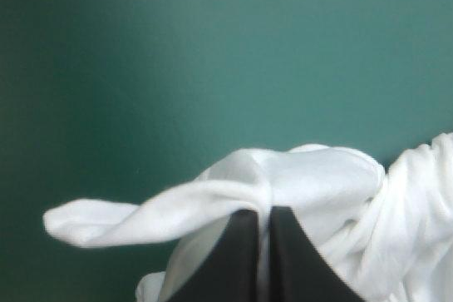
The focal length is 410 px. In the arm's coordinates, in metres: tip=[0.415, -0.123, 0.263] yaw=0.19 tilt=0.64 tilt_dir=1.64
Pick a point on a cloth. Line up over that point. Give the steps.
Cloth: at (429, 237)
Spot straight below the gripper: (244, 240)
Error right in the image ≈ 0.121 m
Error up in the image ≈ -0.001 m
Image right, in the arm's axes = (cos(yaw), sin(yaw)) = (cos(0.19), sin(0.19)) = (0.982, 0.189)
Image up, in the arm's axes = (-sin(yaw), cos(yaw)) = (-0.189, 0.982)
Move = error right · image right + error up · image up = 0.121 · (0.982, 0.189) + (-0.001) · (-0.189, 0.982) = (0.119, 0.022) m
Target = tip + move = (0.415, -0.123) + (0.119, 0.022) = (0.534, -0.101) m
Distance to move = √(0.119² + 0.022²) = 0.121 m
Already lined up (within 0.02 m)? 0.121 ≥ 0.02, so no
